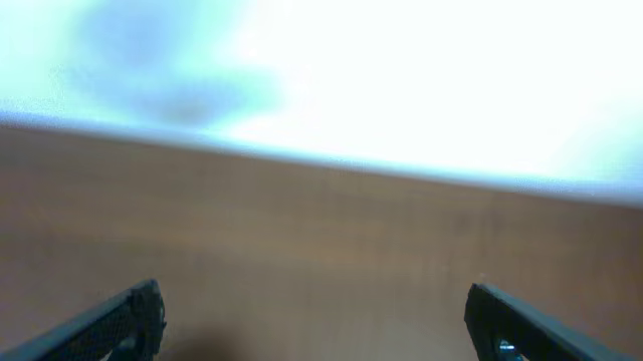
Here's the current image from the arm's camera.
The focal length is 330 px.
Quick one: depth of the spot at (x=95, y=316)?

6.9 cm.

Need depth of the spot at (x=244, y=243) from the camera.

40.7 cm.

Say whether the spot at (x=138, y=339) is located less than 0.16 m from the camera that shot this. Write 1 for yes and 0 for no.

1

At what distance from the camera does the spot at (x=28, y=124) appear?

46.7 cm.

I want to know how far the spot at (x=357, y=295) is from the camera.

38.6 cm.

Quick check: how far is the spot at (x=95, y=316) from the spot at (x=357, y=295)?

34.8 cm.

